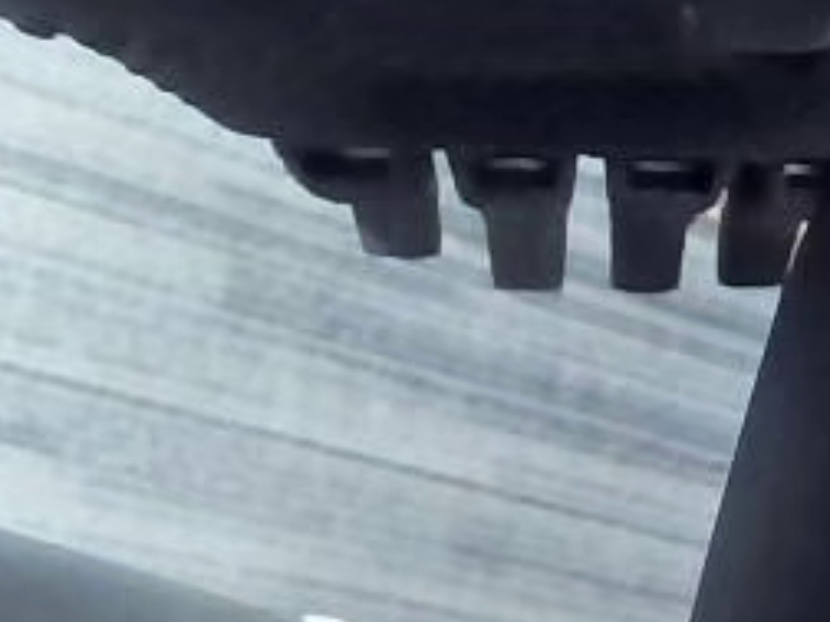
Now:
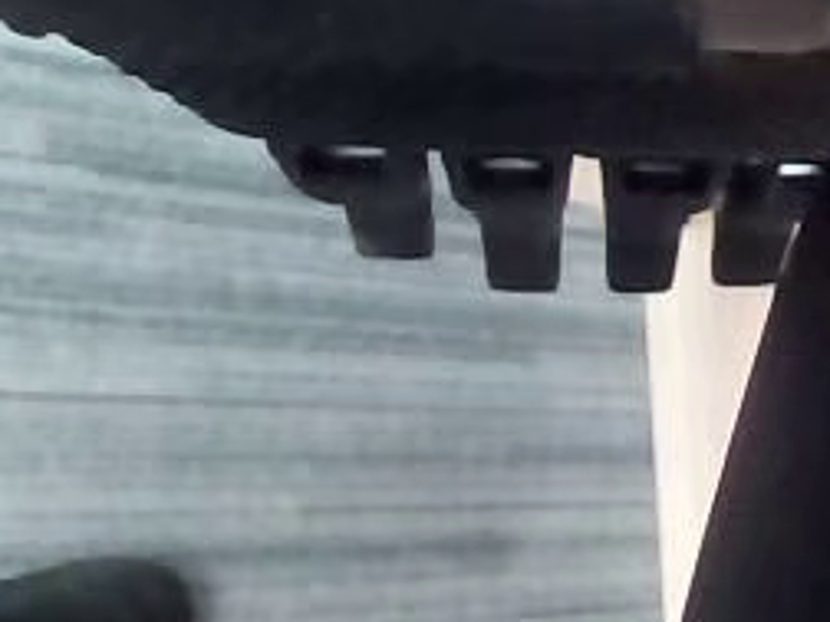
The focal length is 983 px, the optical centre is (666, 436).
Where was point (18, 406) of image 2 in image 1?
[321, 459]
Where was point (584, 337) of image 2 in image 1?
out of view
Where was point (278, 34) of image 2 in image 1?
on the gripper
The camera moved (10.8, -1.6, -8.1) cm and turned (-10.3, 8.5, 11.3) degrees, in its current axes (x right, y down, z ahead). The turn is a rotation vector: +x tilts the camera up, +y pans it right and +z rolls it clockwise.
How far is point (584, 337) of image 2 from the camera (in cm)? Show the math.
Same point in image 1: out of view, so can't triangulate
Depth ≈ 69.9 cm
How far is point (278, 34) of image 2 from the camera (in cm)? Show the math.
Same point in image 1: it moves with the camera, so can't triangulate
Depth ≈ 6.1 cm
